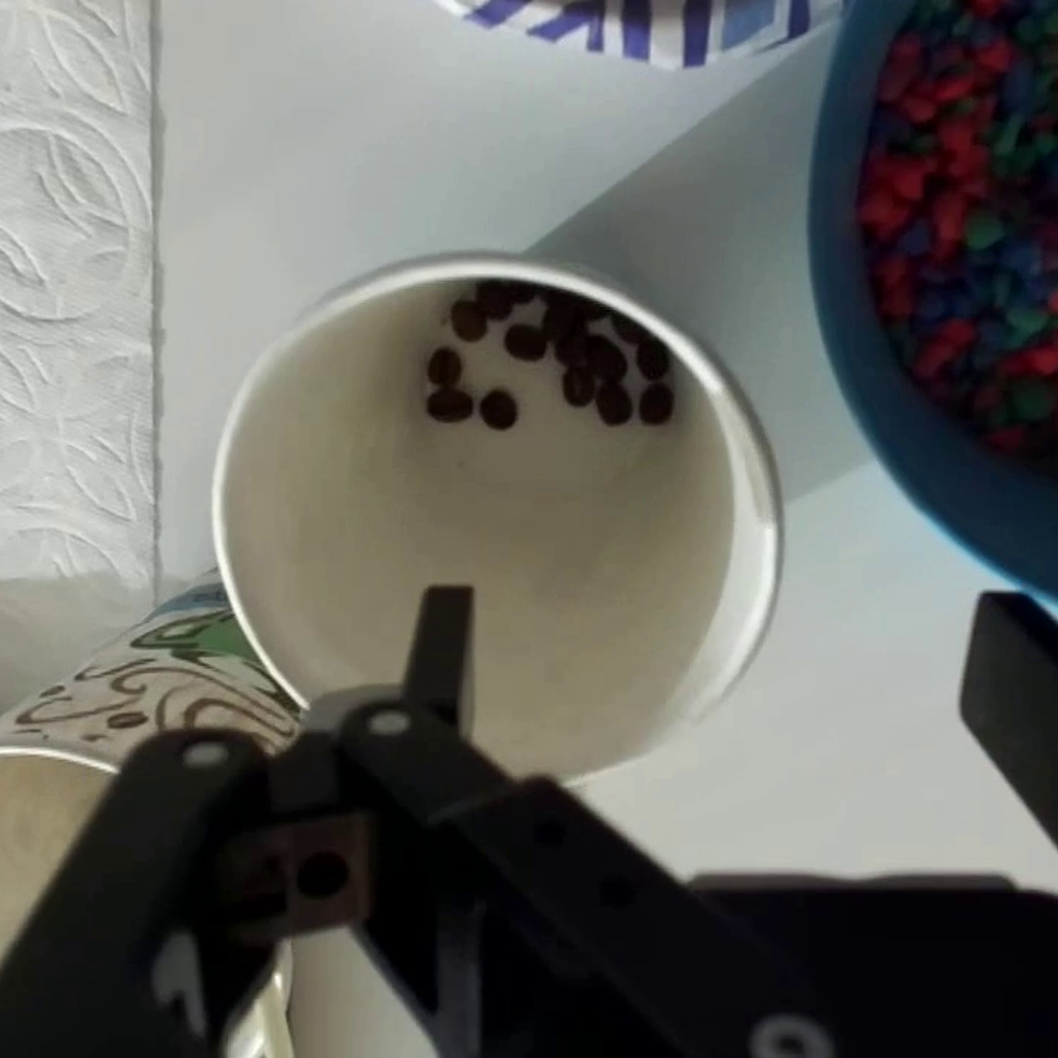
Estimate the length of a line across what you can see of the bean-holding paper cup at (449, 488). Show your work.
Real size ≈ 8.7 cm
Edge pixels: (230, 415), (772, 597)
Size in pixels = √((772 - 230)² + (597 - 415)²) = 572 px
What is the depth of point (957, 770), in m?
0.30
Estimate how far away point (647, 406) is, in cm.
26.1
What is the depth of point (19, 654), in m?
0.32
